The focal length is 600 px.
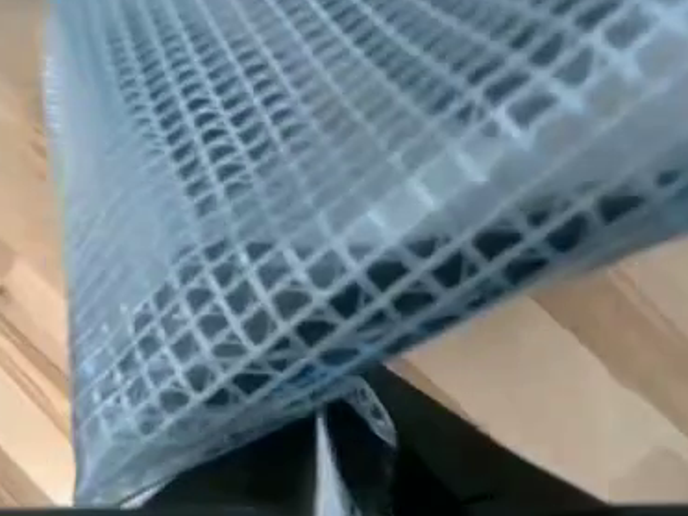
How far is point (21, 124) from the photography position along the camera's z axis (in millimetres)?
244

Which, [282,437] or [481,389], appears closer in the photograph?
[282,437]

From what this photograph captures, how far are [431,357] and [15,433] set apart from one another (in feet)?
0.662

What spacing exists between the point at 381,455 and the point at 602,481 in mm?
168

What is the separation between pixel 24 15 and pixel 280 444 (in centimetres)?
24.0

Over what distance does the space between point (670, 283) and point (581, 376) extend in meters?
0.041

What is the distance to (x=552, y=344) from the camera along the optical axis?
21.3cm

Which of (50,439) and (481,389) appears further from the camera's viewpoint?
(50,439)

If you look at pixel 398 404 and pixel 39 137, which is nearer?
pixel 398 404

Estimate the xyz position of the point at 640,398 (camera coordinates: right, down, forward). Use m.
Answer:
(0.099, 0.047, 0.210)

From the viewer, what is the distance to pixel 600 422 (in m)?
0.214

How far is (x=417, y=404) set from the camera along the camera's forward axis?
0.083m

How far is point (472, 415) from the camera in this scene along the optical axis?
22.4 cm

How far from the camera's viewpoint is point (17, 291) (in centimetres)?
25.8

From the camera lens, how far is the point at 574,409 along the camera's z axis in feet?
0.707

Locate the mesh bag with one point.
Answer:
[337, 430]

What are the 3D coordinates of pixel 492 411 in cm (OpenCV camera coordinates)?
(5.3, 5.6, 22.1)

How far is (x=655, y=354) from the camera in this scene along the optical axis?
8.16 inches
